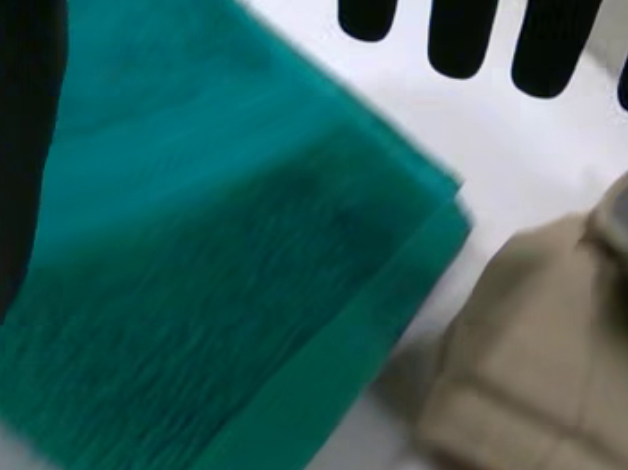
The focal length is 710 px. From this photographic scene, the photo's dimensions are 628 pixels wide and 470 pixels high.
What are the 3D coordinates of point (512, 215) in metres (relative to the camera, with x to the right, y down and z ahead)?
(0.090, -0.009, 0.319)

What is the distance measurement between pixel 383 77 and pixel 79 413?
235mm

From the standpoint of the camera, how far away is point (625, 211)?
268 mm

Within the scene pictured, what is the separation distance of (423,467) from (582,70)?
447 millimetres

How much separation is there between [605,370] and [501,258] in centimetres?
5.6

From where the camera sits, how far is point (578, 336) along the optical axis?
17.1 cm

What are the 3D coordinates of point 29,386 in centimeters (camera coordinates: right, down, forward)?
(-6.0, 3.2, 14.9)

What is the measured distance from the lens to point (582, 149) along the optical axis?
1.416 feet

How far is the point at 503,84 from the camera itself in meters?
0.426

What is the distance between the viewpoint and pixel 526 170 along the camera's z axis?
360 mm

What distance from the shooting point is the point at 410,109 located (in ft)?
1.088

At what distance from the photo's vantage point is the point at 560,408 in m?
0.159

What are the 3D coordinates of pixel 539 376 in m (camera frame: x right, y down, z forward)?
(0.054, 0.034, 0.165)

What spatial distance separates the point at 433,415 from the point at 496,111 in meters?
0.257

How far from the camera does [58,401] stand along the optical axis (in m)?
0.150

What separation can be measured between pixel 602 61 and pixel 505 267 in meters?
0.458

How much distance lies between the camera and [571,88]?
0.502 metres
